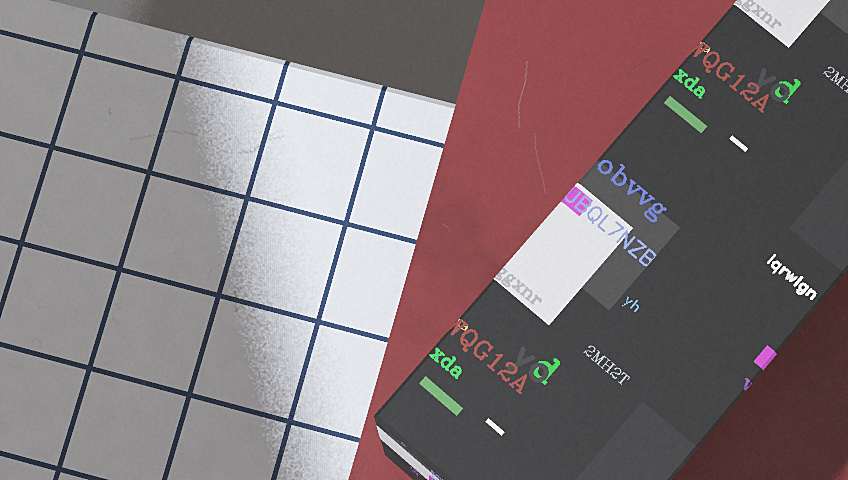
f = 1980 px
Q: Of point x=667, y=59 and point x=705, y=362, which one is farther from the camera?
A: point x=667, y=59
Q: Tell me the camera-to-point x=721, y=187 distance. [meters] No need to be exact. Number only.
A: 0.49
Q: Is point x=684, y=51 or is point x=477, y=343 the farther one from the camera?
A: point x=684, y=51
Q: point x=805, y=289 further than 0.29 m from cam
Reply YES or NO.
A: YES
